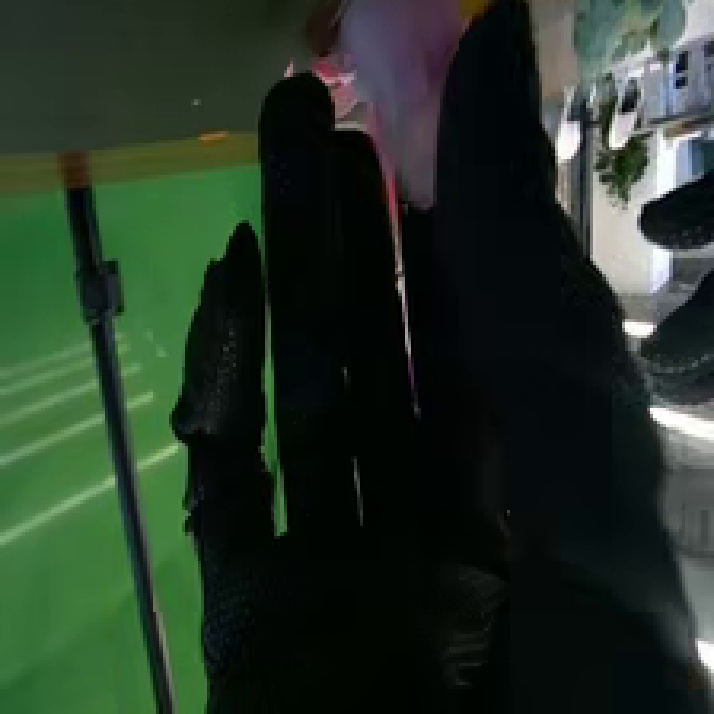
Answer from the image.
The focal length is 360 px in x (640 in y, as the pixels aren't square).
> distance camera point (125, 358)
About 1.036 metres.
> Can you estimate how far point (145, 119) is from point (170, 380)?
About 1.050 metres.
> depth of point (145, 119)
About 0.190 metres.
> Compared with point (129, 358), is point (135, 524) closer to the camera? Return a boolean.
True
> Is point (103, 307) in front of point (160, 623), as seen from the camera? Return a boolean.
True
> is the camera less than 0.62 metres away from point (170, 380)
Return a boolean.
False
